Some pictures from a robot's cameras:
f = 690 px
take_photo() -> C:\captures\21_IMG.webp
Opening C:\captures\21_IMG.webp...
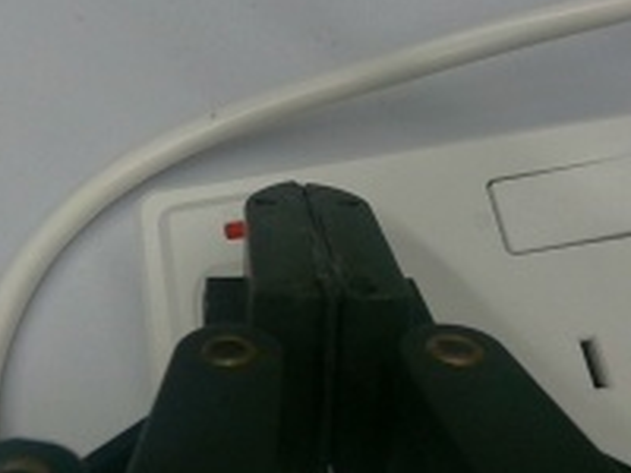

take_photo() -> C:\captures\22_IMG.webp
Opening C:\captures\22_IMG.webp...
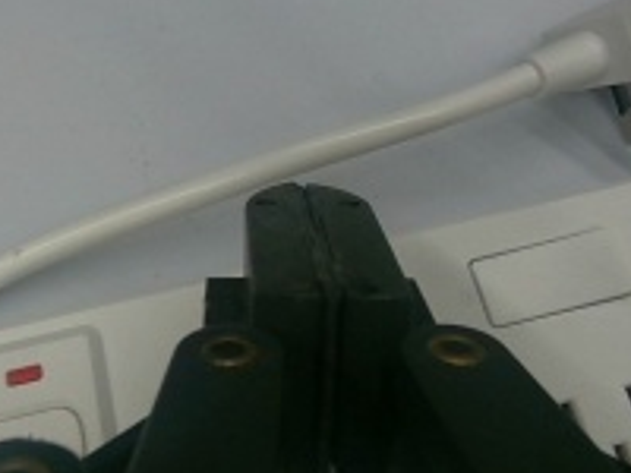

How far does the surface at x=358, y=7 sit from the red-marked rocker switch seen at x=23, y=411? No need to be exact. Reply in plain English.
Around 135mm, point to point.
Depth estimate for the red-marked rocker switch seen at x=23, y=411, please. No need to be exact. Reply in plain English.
The camera is 122mm from the red-marked rocker switch seen at x=23, y=411.
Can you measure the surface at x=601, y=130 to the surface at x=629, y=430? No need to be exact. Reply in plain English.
Approximately 82mm.
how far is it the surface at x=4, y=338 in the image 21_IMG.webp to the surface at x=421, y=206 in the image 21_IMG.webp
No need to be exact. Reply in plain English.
84mm
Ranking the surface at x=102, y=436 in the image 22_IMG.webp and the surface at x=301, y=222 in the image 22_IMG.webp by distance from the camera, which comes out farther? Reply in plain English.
The surface at x=102, y=436 in the image 22_IMG.webp lies farther out.
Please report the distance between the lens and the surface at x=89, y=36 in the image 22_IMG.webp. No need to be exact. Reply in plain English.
That's 181mm.
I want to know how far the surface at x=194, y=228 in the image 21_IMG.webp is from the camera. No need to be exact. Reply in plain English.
The surface at x=194, y=228 in the image 21_IMG.webp sits about 118mm away.
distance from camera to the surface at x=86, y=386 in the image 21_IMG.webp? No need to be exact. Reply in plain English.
I'd say 131mm.
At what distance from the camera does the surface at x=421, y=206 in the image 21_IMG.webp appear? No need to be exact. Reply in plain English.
123mm, roughly.
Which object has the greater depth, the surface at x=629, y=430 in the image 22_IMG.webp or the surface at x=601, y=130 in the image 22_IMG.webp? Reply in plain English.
The surface at x=601, y=130 in the image 22_IMG.webp.
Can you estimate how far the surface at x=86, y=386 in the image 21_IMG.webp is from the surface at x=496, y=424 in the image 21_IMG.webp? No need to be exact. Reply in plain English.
The distance is about 91mm.
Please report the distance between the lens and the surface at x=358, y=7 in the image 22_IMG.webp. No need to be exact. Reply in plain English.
It's roughly 191mm from the lens.
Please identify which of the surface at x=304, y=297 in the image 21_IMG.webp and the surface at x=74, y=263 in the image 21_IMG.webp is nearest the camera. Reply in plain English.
The surface at x=304, y=297 in the image 21_IMG.webp is nearer the lens.
